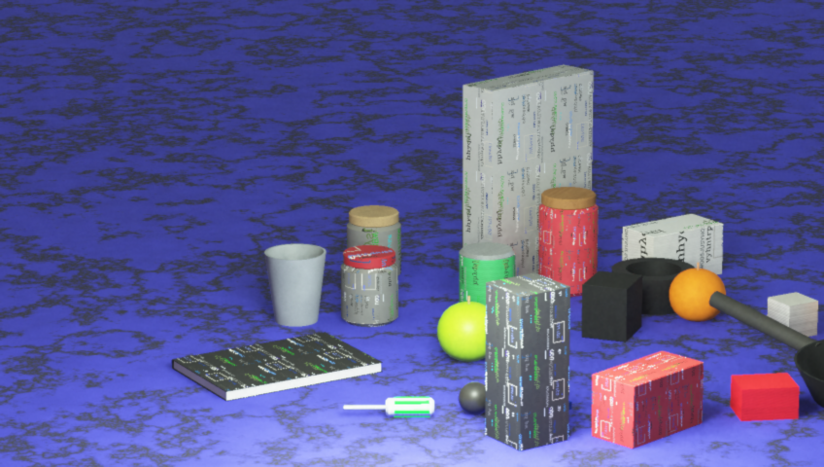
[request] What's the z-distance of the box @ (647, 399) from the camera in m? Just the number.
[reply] 3.08
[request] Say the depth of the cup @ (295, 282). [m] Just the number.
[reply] 3.52
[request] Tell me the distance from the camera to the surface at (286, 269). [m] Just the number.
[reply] 3.52
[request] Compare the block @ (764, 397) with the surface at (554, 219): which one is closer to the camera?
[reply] block @ (764, 397)
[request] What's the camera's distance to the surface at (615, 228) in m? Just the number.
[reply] 4.03
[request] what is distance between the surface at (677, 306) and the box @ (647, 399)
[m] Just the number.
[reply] 0.48
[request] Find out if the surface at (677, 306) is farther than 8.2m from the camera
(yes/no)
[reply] No.
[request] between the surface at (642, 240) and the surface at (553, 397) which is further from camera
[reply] surface at (642, 240)
